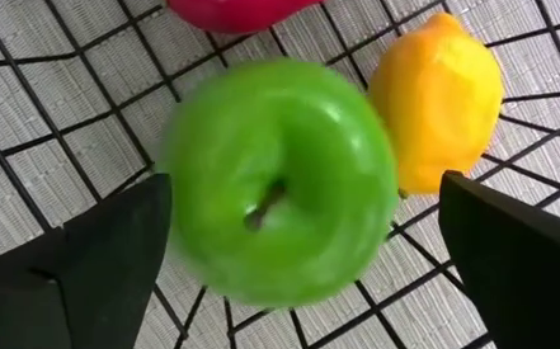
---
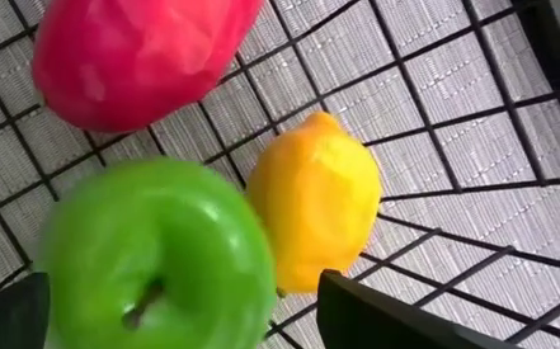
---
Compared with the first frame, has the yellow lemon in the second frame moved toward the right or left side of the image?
left
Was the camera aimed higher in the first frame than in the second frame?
no
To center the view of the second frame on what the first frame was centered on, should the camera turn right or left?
left
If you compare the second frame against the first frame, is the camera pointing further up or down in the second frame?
up
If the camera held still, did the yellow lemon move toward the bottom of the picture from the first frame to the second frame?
yes
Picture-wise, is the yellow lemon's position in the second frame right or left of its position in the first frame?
left
